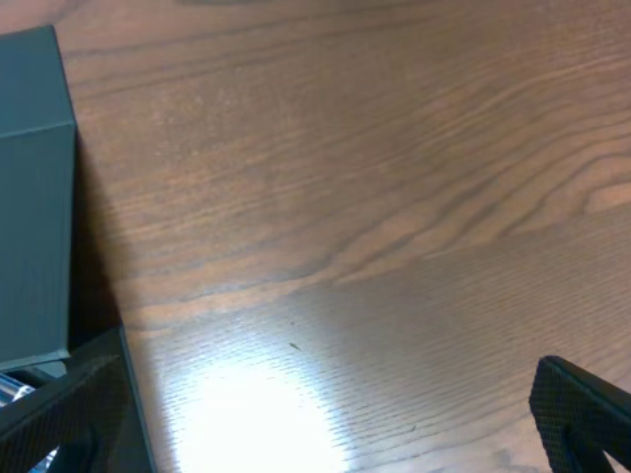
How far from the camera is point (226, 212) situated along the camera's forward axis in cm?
35.0

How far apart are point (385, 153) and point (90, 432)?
1.002 ft

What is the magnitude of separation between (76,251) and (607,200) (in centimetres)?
44.7

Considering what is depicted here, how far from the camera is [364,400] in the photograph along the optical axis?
36.2 cm

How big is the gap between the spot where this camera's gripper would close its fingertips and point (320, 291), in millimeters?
261

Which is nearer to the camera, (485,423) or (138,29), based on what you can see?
(138,29)

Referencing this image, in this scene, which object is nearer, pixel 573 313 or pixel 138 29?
pixel 138 29

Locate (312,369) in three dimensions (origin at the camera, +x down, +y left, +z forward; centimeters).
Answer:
(11.2, 0.2, 35.9)

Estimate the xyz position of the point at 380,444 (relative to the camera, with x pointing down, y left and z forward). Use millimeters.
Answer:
(179, -56, 365)

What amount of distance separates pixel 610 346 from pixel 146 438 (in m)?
0.407

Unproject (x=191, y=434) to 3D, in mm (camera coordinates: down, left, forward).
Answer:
(166, 104, 360)

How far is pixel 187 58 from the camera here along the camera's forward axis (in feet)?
1.124

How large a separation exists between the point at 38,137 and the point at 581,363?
1.610ft

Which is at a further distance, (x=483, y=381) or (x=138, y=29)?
(x=483, y=381)

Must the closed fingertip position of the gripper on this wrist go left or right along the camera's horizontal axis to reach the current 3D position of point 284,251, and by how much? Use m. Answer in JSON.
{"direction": "left", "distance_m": 0.027}

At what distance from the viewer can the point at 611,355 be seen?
0.365m

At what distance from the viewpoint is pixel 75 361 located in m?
0.285

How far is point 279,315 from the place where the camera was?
1.169ft

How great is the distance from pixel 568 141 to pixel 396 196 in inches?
6.10

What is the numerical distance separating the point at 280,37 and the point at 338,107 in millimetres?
73

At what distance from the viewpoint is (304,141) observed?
34.9 centimetres

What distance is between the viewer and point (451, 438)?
0.366 meters

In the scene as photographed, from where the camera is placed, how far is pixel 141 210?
0.349 m

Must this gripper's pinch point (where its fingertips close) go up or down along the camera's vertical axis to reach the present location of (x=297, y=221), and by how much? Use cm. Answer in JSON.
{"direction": "up", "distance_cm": 4.7}

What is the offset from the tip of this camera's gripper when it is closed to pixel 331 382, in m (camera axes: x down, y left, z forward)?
(0.089, -0.012, 0.266)
